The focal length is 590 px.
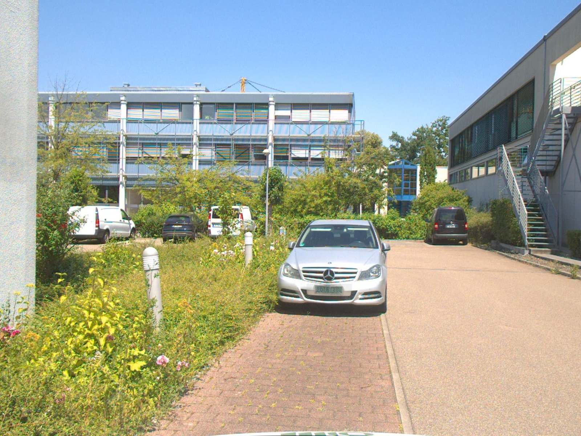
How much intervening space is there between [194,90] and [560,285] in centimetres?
4534

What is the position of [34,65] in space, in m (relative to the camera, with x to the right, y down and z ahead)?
(-4.57, -2.60, 10.49)

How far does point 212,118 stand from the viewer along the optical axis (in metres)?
52.7

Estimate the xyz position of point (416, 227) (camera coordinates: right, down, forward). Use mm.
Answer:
(7238, 518, 33685)

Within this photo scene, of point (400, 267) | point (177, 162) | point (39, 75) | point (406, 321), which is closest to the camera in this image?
point (406, 321)

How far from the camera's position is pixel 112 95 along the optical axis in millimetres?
47224

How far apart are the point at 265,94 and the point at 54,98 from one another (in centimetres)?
1535

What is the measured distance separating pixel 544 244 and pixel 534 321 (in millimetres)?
17673

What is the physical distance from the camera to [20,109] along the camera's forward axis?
33.3 ft

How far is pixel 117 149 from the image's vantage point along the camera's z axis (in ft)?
173

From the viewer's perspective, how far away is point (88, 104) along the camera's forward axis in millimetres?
47903

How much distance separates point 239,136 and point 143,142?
25.8 feet

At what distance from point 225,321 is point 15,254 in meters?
5.03

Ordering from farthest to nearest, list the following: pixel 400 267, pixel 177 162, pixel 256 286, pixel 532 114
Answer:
pixel 177 162 > pixel 532 114 > pixel 400 267 > pixel 256 286

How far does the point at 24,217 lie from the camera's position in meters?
10.3

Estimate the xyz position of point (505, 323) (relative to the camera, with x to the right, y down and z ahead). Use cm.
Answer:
(319, 149, 868)

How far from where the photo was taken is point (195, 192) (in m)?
36.9

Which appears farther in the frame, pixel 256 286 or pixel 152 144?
pixel 152 144

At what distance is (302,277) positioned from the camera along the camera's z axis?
9215 mm

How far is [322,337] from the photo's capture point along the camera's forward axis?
7.46 meters

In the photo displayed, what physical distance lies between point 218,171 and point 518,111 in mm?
18495

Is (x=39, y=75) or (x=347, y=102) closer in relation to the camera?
(x=39, y=75)

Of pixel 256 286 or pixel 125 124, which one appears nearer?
pixel 256 286
